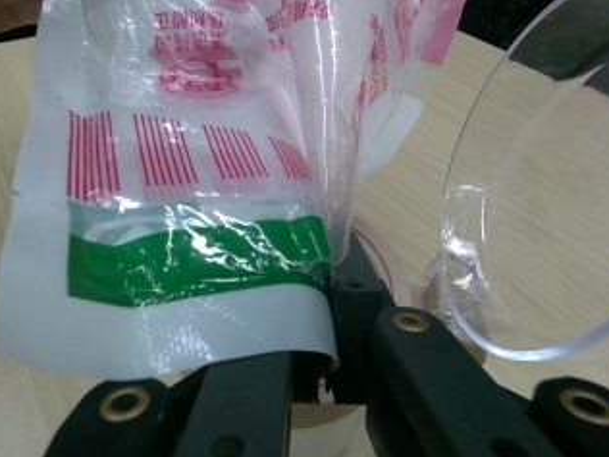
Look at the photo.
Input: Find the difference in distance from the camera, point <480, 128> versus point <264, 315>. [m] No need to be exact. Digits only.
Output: 0.05
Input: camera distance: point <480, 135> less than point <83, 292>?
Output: no
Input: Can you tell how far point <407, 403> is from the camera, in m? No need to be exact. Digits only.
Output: 0.06
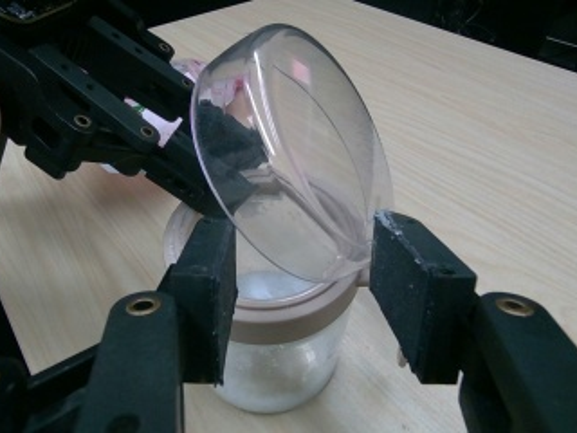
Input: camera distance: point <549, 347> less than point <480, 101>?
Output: yes
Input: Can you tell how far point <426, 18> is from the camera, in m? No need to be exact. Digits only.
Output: 1.48
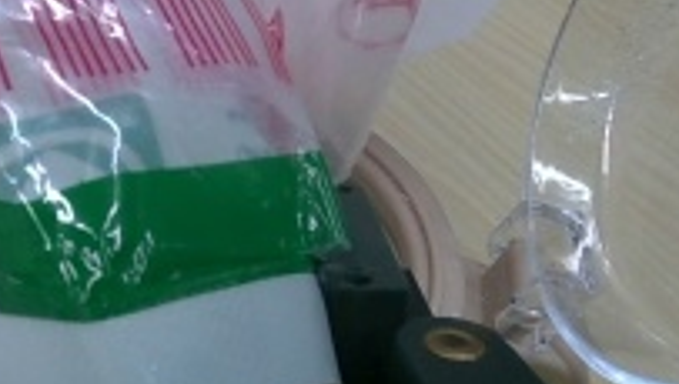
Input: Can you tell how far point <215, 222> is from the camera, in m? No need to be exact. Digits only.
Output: 0.07
